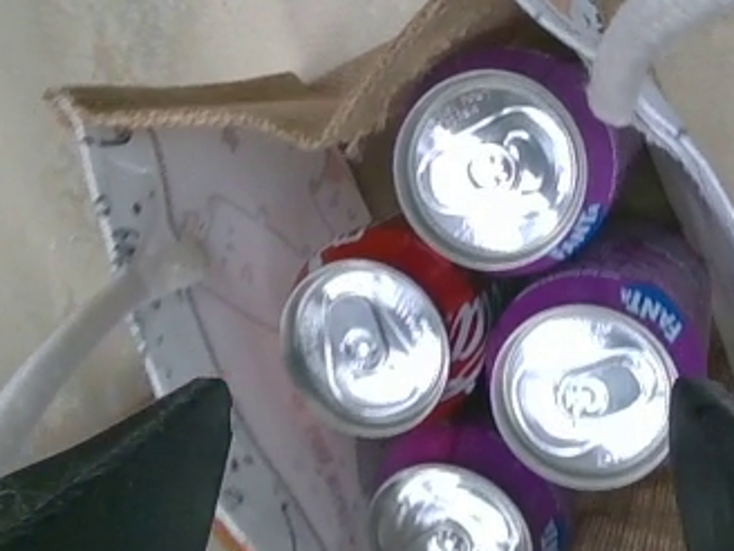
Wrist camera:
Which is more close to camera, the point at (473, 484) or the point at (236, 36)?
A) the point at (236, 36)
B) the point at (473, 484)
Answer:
B) the point at (473, 484)
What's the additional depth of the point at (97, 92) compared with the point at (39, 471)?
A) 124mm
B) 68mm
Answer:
A) 124mm
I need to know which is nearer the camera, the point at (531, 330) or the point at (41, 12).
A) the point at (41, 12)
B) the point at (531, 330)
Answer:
B) the point at (531, 330)
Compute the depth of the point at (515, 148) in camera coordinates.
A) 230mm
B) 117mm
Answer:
A) 230mm
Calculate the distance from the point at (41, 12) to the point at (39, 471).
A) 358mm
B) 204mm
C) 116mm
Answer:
A) 358mm
